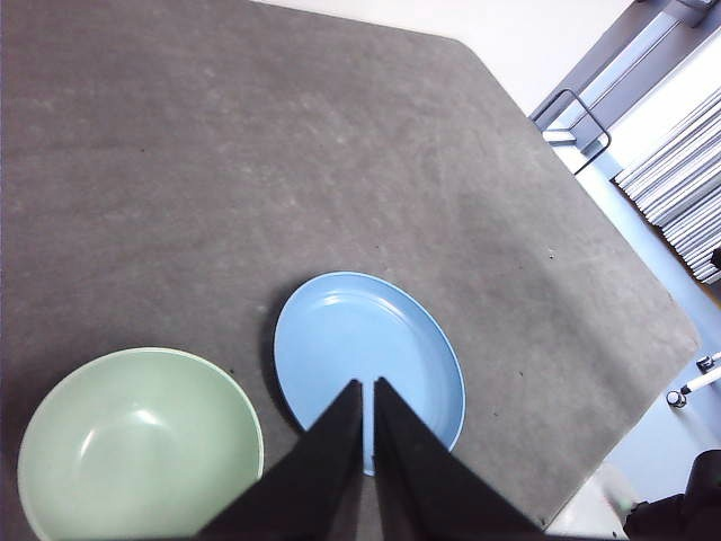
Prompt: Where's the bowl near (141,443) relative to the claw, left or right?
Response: left

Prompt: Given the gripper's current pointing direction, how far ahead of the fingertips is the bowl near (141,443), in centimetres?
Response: approximately 19.0cm

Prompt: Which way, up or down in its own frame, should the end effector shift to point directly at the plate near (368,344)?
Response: down

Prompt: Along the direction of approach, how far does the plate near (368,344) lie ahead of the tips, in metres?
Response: approximately 0.342m

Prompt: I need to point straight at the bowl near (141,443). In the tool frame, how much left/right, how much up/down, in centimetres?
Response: left by 16.0cm and down by 16.8cm

